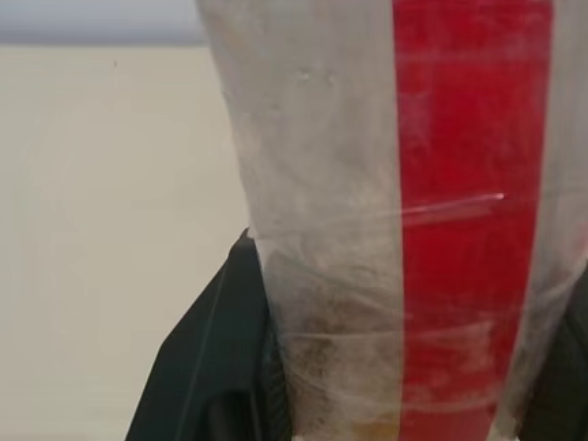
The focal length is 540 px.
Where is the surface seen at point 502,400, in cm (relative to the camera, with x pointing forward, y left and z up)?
(6.5, -2.6, -2.2)

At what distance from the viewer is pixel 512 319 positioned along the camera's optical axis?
0.06 m

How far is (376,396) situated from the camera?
6.4cm

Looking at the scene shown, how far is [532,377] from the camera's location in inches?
2.56

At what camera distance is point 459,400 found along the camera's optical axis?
64mm

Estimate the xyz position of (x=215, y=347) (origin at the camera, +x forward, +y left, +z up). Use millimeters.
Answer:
(63, 9, -14)

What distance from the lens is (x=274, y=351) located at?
65 mm

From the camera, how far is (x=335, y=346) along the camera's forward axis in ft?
0.21

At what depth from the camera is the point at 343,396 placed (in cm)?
6.6

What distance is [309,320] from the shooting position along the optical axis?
64 mm

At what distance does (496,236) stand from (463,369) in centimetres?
1.7

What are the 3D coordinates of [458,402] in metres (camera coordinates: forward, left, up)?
(0.064, -0.020, -0.022)

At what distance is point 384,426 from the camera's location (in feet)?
0.22
